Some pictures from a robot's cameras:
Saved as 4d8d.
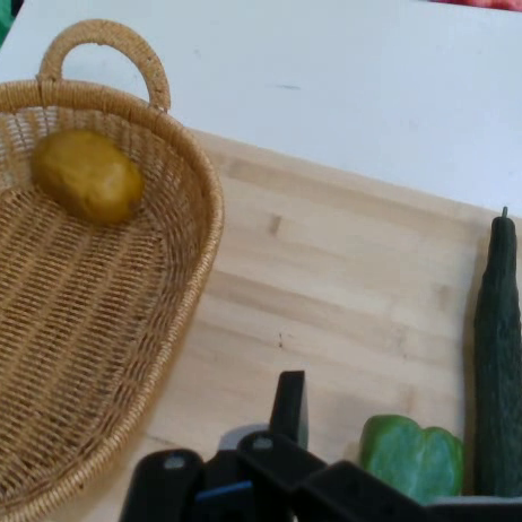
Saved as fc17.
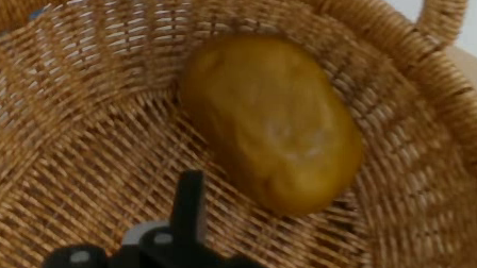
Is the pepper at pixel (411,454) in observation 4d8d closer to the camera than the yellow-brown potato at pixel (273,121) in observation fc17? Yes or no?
no
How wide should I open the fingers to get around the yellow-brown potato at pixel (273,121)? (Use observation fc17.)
roughly 62 mm
